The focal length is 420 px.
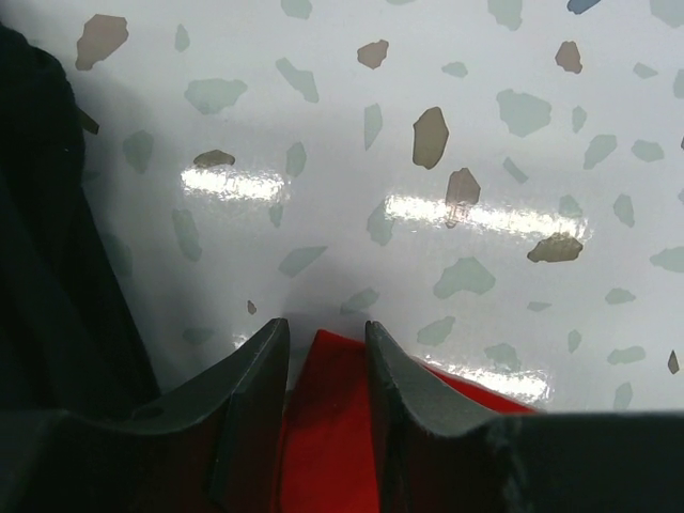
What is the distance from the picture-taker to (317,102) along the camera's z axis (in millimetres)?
141

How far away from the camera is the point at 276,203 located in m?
0.146

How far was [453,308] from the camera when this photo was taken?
0.152 meters

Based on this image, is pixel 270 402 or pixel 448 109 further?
pixel 448 109

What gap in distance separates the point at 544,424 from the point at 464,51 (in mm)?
137

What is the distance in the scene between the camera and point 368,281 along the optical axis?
15.0 centimetres

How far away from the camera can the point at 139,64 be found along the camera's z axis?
0.457 ft

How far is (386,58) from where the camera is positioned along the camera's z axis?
139 millimetres

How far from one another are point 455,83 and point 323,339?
10.0 cm

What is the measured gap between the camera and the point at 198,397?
8.1 centimetres

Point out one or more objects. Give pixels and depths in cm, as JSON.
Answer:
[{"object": "red cloth", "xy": [331, 429], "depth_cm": 15.6}]

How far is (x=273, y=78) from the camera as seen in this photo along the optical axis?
0.140 m

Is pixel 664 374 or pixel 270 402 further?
pixel 664 374

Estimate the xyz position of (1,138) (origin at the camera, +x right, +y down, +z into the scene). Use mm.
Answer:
(-87, -30, 103)

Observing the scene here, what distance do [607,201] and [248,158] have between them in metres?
0.127

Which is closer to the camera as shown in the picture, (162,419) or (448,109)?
(162,419)

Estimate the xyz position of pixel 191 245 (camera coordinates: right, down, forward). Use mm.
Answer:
(-56, -5, 148)

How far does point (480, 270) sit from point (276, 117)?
0.090 meters
